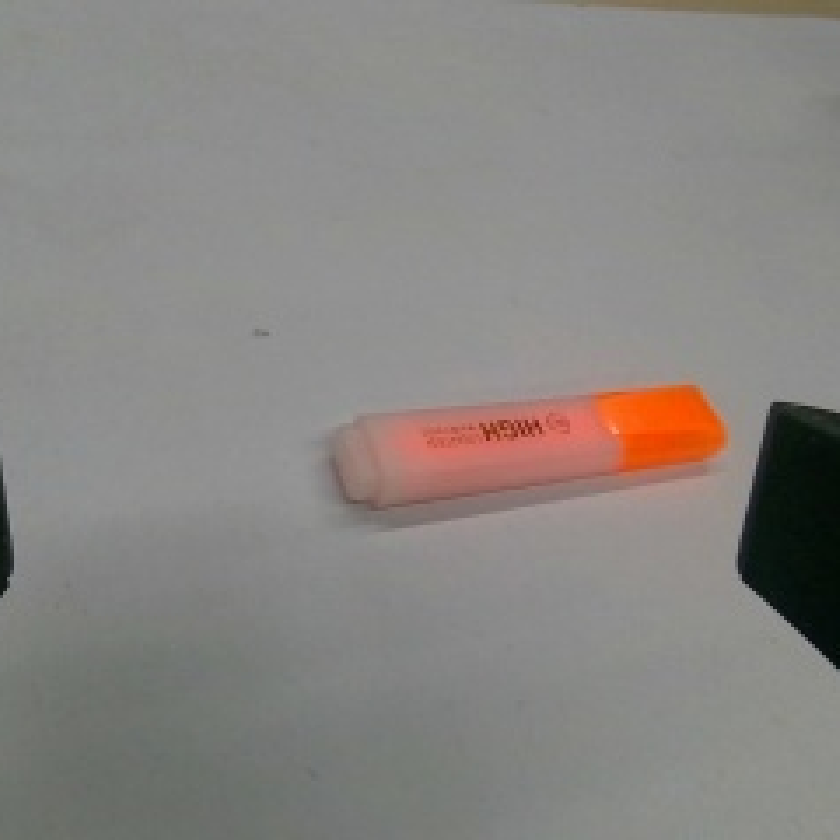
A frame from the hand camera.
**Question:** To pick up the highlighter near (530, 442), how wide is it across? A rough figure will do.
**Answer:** 0.02 m

